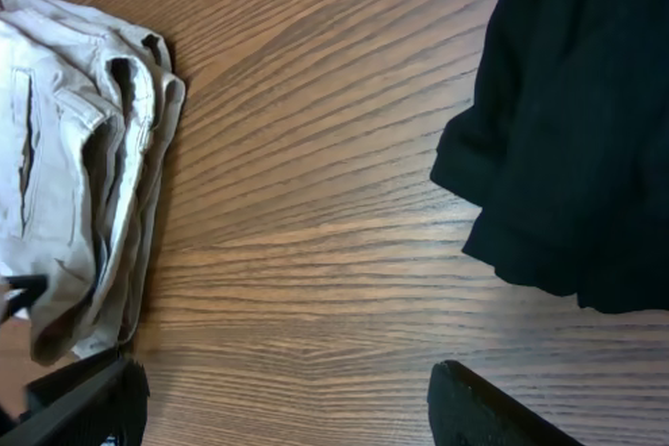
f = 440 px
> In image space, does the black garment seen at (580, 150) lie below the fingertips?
No
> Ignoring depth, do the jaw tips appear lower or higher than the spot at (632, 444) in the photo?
Higher
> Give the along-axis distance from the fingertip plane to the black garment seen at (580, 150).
Around 8.8 cm
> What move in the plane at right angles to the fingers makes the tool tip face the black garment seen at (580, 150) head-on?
10.9 cm to the right / 2.8 cm up
